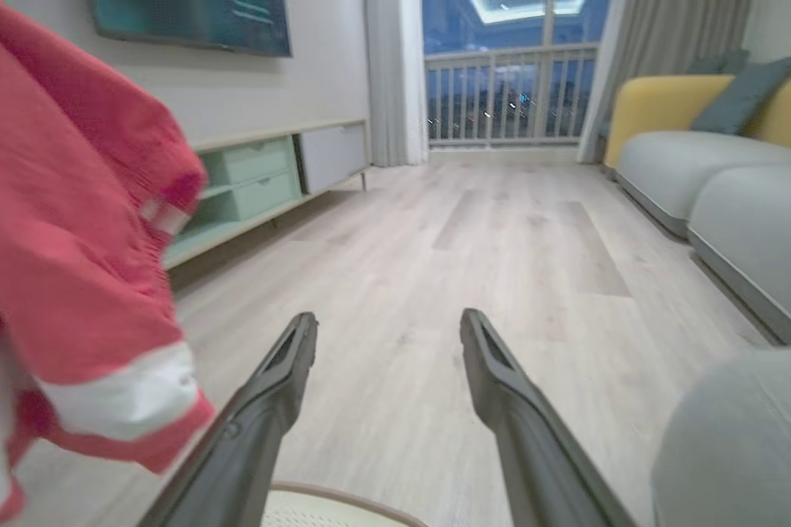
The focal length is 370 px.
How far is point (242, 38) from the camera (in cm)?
180.9
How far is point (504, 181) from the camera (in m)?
2.97
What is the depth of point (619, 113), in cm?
259.9
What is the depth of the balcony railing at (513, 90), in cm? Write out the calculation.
Physical size ≈ 94.9 cm
Endpoints: (511, 49), (516, 144)
Size in the image = √((516 − 511)² + (144 − 49)²) = 95 px
Depth = focal length × physical size / size in the image = 370 × 94.9 / 95 = 369.6 cm
